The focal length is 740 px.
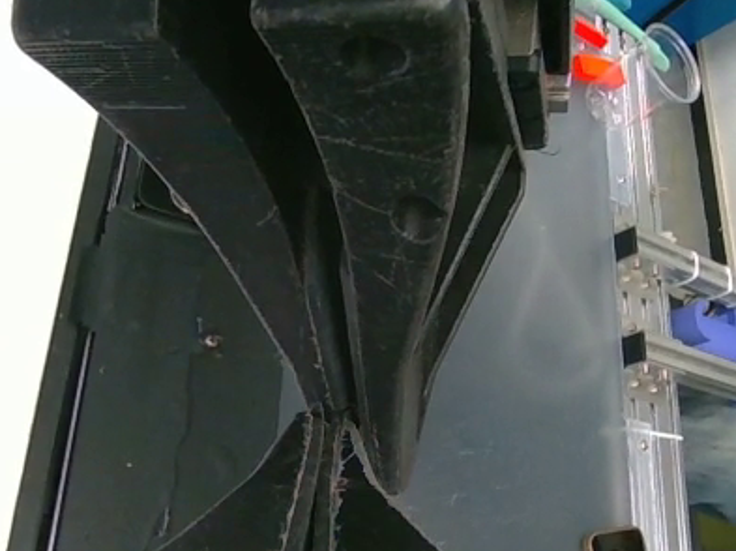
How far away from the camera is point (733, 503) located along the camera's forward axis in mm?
866

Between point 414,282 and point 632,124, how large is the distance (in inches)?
32.53

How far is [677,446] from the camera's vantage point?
0.737 metres

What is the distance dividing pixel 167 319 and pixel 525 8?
40.1 centimetres

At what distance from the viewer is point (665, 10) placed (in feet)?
5.964

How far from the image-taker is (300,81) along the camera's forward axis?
0.091 meters

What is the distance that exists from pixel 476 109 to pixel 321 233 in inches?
1.32

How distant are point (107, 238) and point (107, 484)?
6.26 inches

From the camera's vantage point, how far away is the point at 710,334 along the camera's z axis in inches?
32.91

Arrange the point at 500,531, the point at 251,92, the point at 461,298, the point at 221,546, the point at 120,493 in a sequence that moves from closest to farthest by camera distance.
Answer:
the point at 221,546, the point at 251,92, the point at 461,298, the point at 120,493, the point at 500,531

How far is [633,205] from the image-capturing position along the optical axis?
0.834 meters

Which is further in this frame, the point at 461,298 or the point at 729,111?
the point at 729,111

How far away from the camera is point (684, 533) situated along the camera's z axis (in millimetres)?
702

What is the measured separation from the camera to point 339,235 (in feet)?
0.455

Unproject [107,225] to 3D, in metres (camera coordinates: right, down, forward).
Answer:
(-0.172, -0.032, 0.486)

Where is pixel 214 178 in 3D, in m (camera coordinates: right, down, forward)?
(-0.023, -0.014, 0.114)

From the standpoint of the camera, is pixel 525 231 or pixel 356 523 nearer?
pixel 356 523

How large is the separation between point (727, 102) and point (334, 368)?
2.864 m

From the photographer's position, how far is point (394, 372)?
13.4 centimetres

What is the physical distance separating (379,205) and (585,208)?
28.34 inches

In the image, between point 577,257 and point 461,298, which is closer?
point 461,298

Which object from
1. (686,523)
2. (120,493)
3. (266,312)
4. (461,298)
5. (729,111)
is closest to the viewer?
(266,312)

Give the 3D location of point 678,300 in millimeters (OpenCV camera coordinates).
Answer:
(350, 30, 838)
